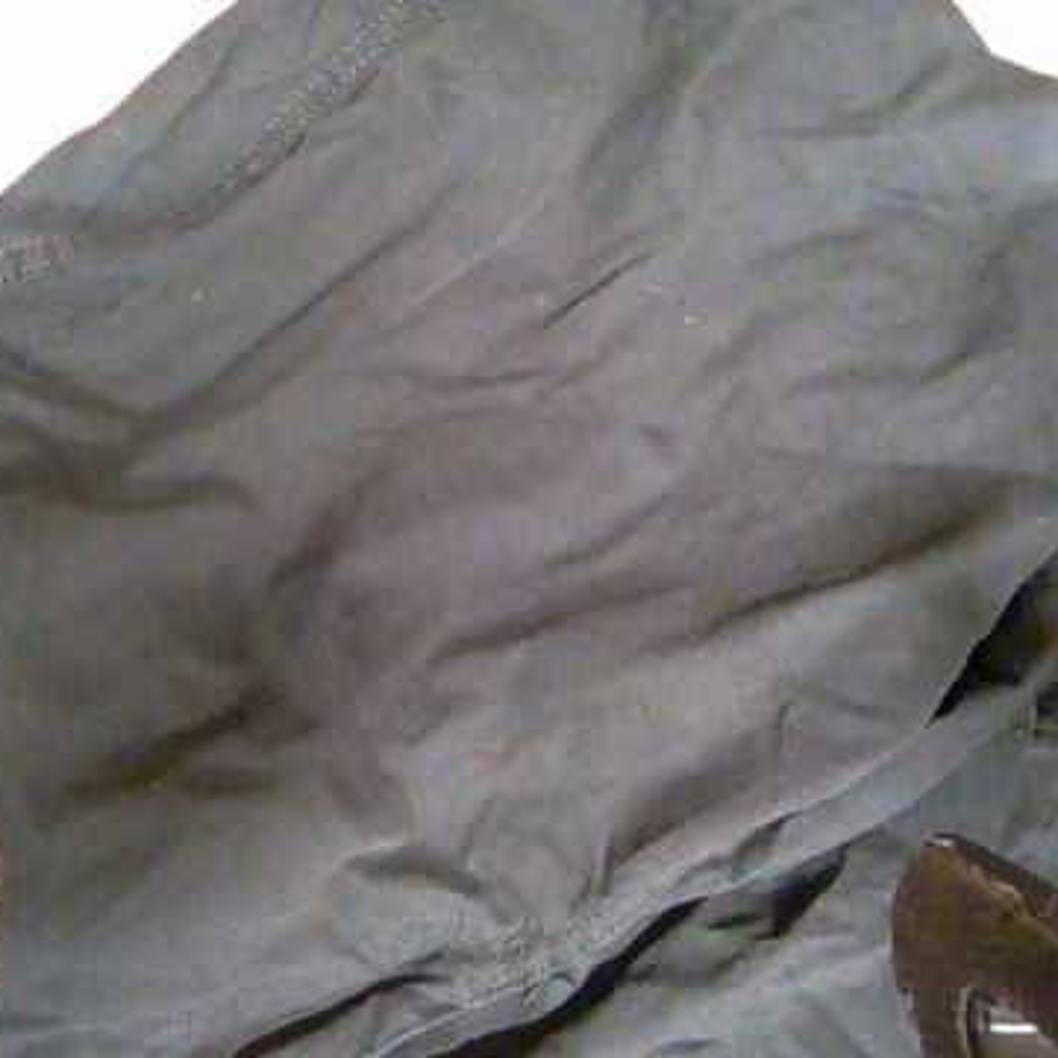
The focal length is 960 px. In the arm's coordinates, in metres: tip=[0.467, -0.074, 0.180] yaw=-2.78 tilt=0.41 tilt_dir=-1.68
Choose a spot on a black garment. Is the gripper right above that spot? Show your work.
Black garment: pixel (380, 515)
Spot straight below the gripper: (327, 590)
Offset right in the picture ≈ 0.015 m
Offset up in the picture ≈ 0.021 m
Picture right, in the arm's axes = (cos(yaw), sin(yaw)) = (cos(-2.78), sin(-2.78)) = (-0.935, -0.354)
Picture up, in the arm's axes = (-sin(yaw), cos(yaw)) = (0.354, -0.935)
Move = offset right × picture right + offset up × picture up = 0.015 × (-0.935, -0.354) + 0.021 × (0.354, -0.935) = (-0.007, -0.025) m
Goal = tip + move = (0.467, -0.074) + (-0.007, -0.025) = (0.460, -0.099) m
Length of the move = √((-0.007)² + (-0.025)²) = 0.026 m
Lined up (within 0.02 m)? 0.026 ≥ 0.02, so no
